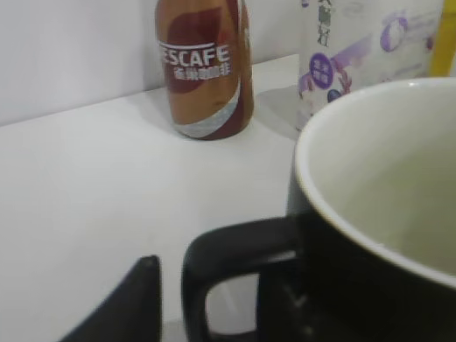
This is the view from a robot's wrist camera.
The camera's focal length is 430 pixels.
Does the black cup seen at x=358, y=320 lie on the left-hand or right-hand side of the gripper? Right.
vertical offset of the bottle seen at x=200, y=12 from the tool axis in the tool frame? Up by 73 millimetres.
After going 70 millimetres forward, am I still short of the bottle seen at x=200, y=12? Yes.
